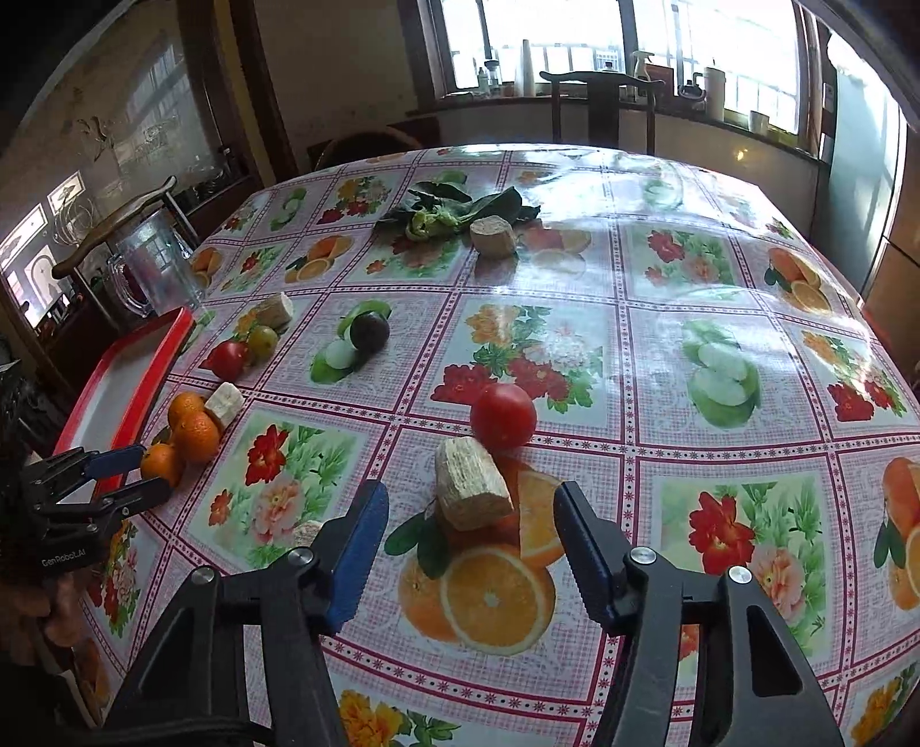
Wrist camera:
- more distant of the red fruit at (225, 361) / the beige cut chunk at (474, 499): red fruit
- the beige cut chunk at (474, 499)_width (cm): 2.6
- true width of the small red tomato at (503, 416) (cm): 3.0
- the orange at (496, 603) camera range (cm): 12.3
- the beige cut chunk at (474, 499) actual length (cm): 4.0
